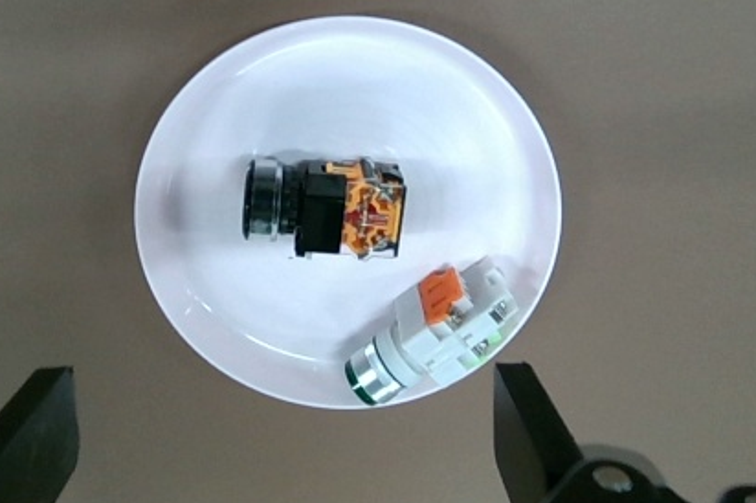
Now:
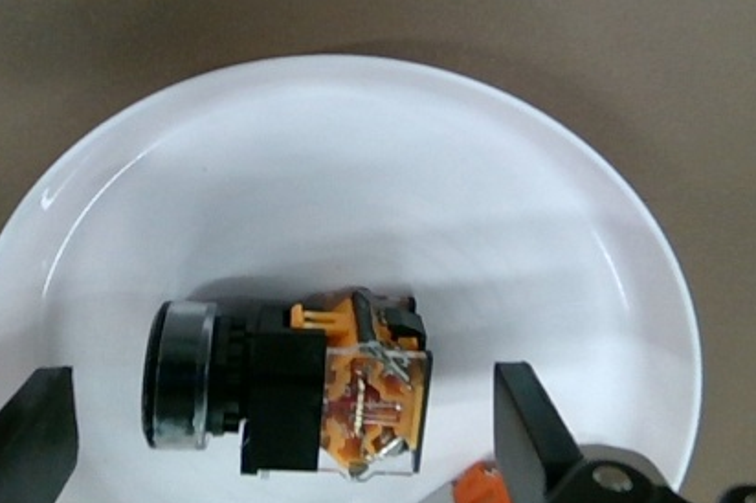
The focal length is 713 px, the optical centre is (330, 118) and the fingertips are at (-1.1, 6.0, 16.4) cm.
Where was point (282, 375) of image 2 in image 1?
[321, 196]
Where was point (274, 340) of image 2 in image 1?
[316, 178]
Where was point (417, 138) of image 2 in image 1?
[402, 67]
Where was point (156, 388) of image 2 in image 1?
[251, 204]
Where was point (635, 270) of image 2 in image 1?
[528, 151]
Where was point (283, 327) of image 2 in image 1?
[322, 172]
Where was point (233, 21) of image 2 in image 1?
out of view
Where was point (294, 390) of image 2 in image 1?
[328, 204]
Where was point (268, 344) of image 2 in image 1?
[313, 180]
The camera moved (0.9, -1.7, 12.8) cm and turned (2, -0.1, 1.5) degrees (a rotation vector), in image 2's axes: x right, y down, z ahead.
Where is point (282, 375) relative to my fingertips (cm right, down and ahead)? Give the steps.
Same point in image 1: (321, 196)
Lens distortion: small
With the camera's turn undone = (321, 196) rotated by (-2, 0.1, -1.5) degrees = (325, 221)
Parallax in y = 221 − 375 = -154 px
Pixels from centre = 221 − 118 = 103 px
Depth = (focal length × move down − pixels from centre × move ahead) / parallax = (713 × (-1.7) − 103 × 12.8) / (-154) = (-1212.1 − 1318.4) / (-154) = -2530.5 / (-154) = 16.4 cm
Right of the camera = (x − centre x) × depth / focal length = (282 − 330) × 16.4 / 713 = -1.1 cm
Down from the camera = (y − centre y) × depth / focal length = (375 − 118) × 16.4 / 713 = 5.9 cm
Offset = (right, down, depth) − fingertips = (-1.1, 5.9, 16.4) − (-1.1, 6.0, 16.4) = (0.0, -0.1, 0.0) cm
Between the fingers? yes
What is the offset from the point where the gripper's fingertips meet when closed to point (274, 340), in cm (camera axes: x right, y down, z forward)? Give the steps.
Same point in image 1: (316, 178)
Lens distortion: small
With the camera's turn undone = (316, 178) rotated by (-2, 0.1, -1.5) degrees = (319, 203)
Parallax in y = 203 − 340 = -137 px
Pixels from centre = 203 − 118 = 85 px
Depth = (focal length × move down − pixels from centre × move ahead) / parallax = (713 × (-1.7) − 85 × 12.8) / (-137) = (-1212.1 − 1088) / (-137) = -2300.1 / (-137) = 16.8 cm
Right of the camera = (x − centre x) × depth / focal length = (274 − 330) × 16.8 / 713 = -1.3 cm
Down from the camera = (y − centre y) × depth / focal length = (340 − 118) × 16.8 / 713 = 5.2 cm
Offset = (right, down, depth) − fingertips = (-1.3, 5.2, 16.8) − (-1.1, 6.0, 16.4) = (-0.2, -0.8, 0.4) cm
Between the fingers? maybe
